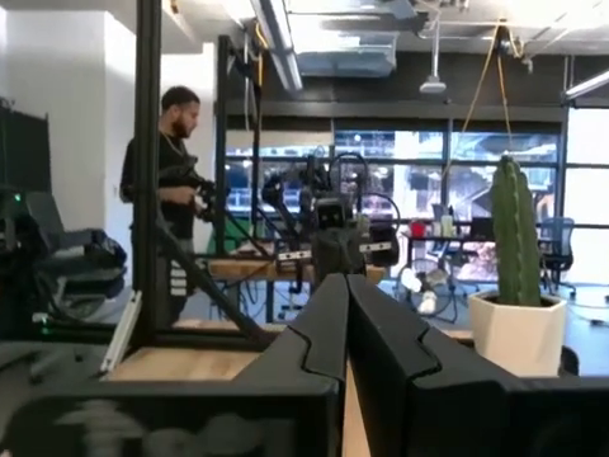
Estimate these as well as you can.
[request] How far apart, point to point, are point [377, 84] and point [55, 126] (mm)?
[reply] 3257mm
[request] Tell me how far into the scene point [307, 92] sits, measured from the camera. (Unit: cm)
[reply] 478.0cm
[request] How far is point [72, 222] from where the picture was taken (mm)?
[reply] 3611mm
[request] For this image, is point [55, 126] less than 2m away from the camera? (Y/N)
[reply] N
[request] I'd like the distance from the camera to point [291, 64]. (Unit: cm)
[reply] 385.6cm
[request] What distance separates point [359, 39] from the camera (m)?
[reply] 3.992m
